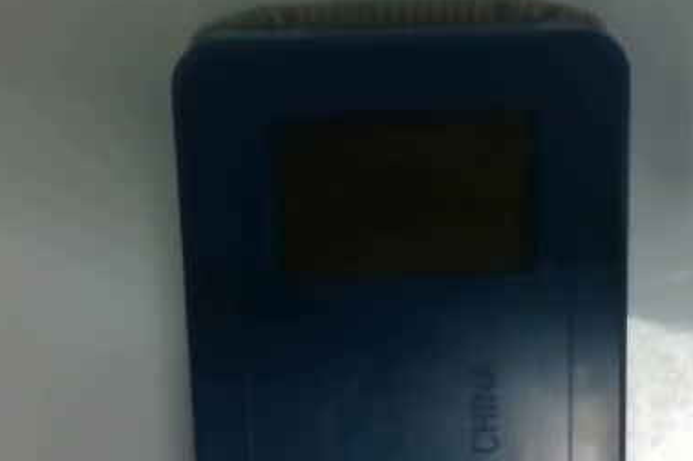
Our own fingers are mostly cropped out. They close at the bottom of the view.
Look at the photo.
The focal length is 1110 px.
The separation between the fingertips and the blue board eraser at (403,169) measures 32mm.
